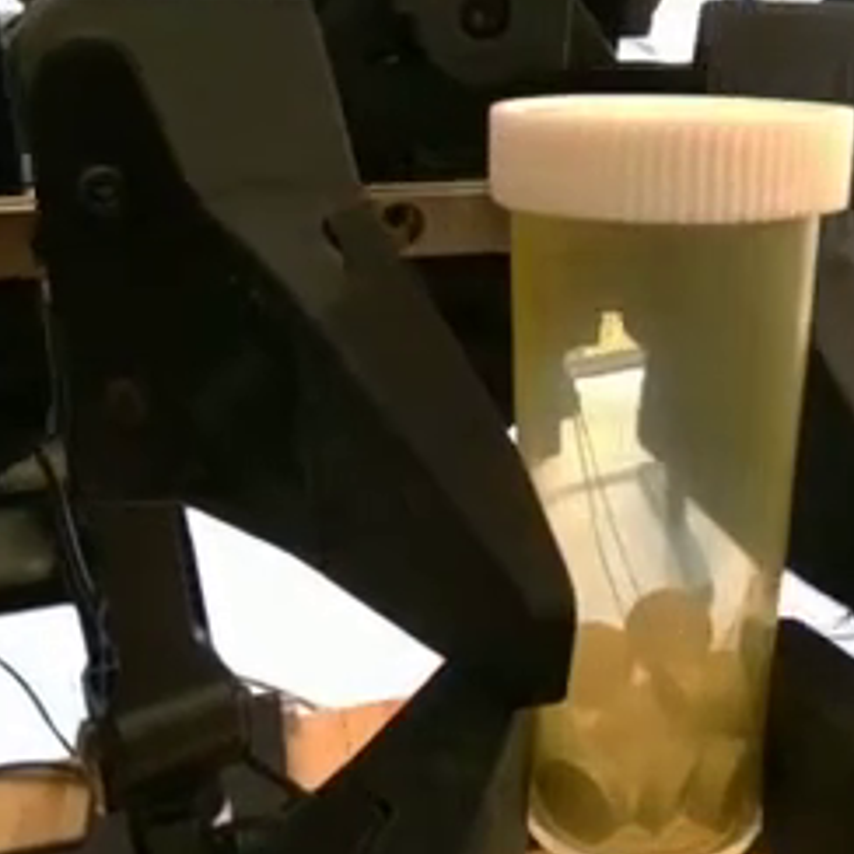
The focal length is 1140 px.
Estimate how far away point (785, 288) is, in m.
0.08
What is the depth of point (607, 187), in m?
0.08
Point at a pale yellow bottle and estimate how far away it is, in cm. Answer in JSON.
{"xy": [670, 194], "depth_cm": 7.5}
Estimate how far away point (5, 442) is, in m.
0.15
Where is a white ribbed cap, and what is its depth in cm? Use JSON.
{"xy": [607, 159], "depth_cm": 7.6}
